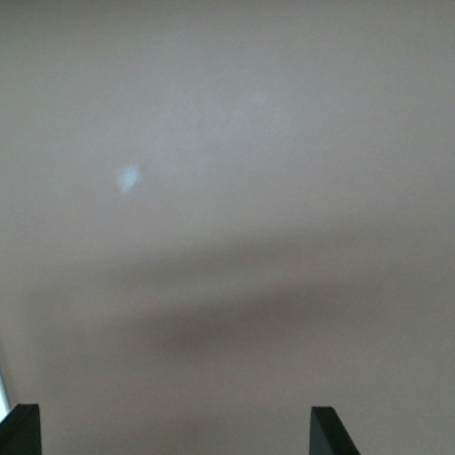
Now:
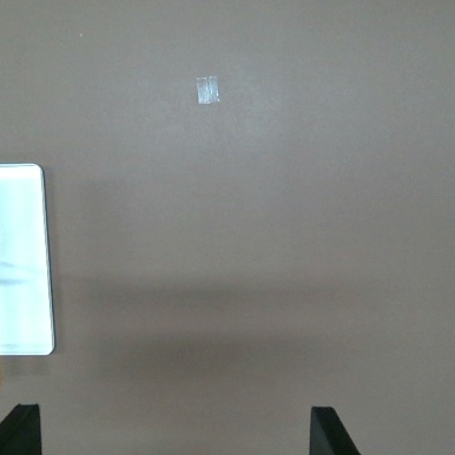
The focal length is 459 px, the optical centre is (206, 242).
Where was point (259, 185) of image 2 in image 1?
[203, 267]
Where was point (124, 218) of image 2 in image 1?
[70, 325]
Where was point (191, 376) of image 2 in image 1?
out of view
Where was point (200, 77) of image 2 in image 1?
[120, 168]
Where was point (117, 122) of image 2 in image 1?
[43, 228]
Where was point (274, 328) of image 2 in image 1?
[246, 409]
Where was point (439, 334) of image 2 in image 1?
[419, 385]
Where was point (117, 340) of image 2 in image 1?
[87, 448]
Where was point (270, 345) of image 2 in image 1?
[246, 427]
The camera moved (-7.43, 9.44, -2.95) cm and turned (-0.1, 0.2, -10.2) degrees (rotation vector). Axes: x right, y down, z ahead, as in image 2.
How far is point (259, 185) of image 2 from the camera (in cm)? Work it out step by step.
In image 1: (203, 267)
Lens distortion: small
Without the rotation = (203, 267) rotated by (0.1, -0.2, 10.2) degrees = (197, 265)
Shift in y = 265 - 185 = 80 px
Pixels from centre = 265 - 242 = 23 px
Depth = (focal length × move down - pixels from centre × move ahead) / shift = (459 × 9.44 - 23 × (-2.95)) / 80 = (4332.96 - (-67.85)) / 80 = 4400.81 / 80 = 55.0 cm
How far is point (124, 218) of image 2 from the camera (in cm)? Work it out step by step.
In image 1: (70, 325)
Lens distortion: small
Without the rotation = (70, 325) rotated by (0.1, -0.2, 10.2) degrees = (56, 299)
Shift in y = 299 - 218 = 81 px
Pixels from centre = 299 - 242 = 57 px
Depth = (focal length × move down - pixels from centre × move ahead) / shift = (459 × 9.44 - 57 × (-2.95)) / 81 = (4332.96 - (-168.15)) / 81 = 4501.11 / 81 = 55.6 cm
